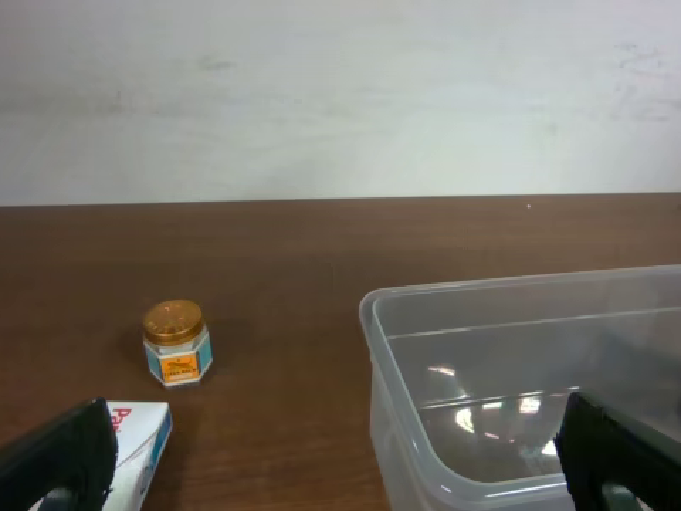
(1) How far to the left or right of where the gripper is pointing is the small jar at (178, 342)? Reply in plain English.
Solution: Compared with the fingertips, the small jar at (178, 342) sits off to the side by 10.9cm to the left.
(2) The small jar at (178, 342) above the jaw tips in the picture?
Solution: Yes.
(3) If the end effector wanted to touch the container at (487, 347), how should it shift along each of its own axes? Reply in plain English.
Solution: Measured from the fingertips in the end effector's frame, the container at (487, 347) lies 9.3cm to the right, 11.1cm down and 17.0cm forward.
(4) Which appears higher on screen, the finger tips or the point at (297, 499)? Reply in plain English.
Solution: The finger tips are higher in the image.
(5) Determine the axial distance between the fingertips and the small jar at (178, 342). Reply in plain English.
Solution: Looking down the gripper's axis, the fingertips are behind the small jar at (178, 342) by 17.8cm.
